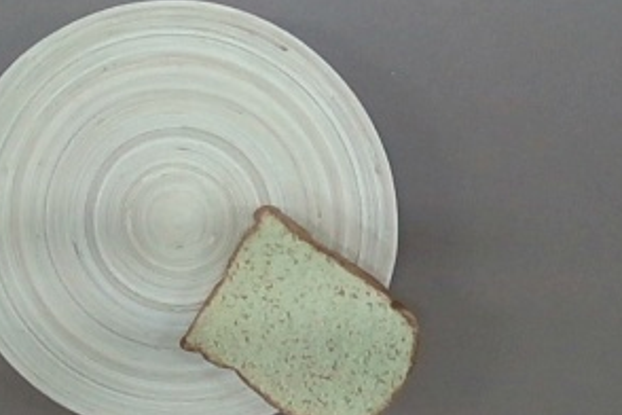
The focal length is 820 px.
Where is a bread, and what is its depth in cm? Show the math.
Position in the image: (312, 331)
Edge pixels: (225, 275), (398, 389)
Apparent span = √((398 - 225)² + (389 - 275)²) = 207 px
Actual span ≈ 13.9 cm
Distance from the camera = focal length × actual span / apparent span = 820 × 13.9 / 207 = 55.1 cm
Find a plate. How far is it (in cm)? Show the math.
Position in the image: (123, 151)
Edge pixels: (24, 374), (308, 48)
Apparent span = √((308 - 24)² + (374 - 48)²) = 432 px
Actual span ≈ 30.1 cm
Distance from the camera = focal length × actual span / apparent span = 820 × 30.1 / 432 = 57.1 cm
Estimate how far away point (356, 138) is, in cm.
54.5
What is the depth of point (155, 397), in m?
0.589
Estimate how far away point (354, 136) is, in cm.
54.5
